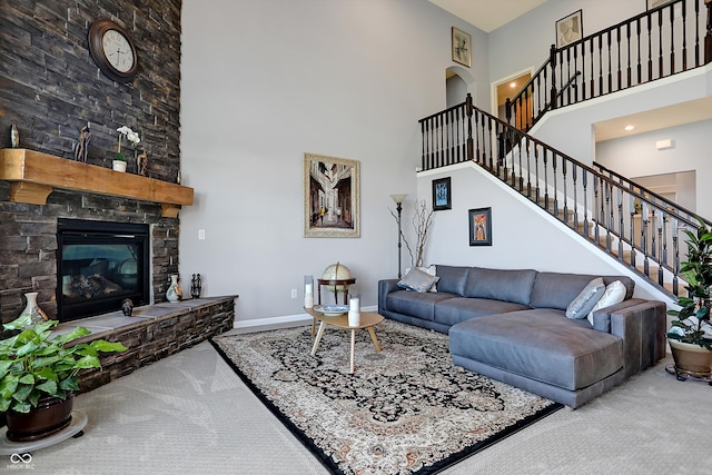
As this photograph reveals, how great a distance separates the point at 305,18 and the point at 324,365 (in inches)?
189

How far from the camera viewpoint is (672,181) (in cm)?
599

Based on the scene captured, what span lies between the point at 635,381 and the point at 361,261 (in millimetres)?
3735

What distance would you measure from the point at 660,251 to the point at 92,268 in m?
5.49

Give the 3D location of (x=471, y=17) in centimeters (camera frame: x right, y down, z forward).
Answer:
(230, -439, 746)

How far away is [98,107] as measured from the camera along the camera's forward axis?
3.40 m

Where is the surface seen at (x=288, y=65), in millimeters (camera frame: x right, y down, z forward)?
(-946, -2424, 5254)

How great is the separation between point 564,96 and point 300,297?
18.4 feet

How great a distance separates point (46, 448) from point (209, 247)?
282cm

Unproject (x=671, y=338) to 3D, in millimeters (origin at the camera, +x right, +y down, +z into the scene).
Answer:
(2541, 816, 3012)

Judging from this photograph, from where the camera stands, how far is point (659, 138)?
566 cm

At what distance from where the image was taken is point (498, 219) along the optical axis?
5180mm

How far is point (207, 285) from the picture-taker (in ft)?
15.1

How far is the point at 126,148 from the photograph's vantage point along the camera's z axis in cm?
371

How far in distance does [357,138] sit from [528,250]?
302 cm

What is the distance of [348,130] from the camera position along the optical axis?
5.82m

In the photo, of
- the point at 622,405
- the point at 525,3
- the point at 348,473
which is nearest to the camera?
the point at 348,473

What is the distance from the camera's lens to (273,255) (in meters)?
5.10

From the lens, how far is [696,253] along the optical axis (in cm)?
296

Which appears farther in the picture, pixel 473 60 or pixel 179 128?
pixel 473 60

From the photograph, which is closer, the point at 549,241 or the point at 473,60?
the point at 549,241

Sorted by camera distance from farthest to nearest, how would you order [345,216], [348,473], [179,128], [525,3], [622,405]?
[525,3] → [345,216] → [179,128] → [622,405] → [348,473]

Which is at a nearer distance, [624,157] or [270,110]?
[270,110]
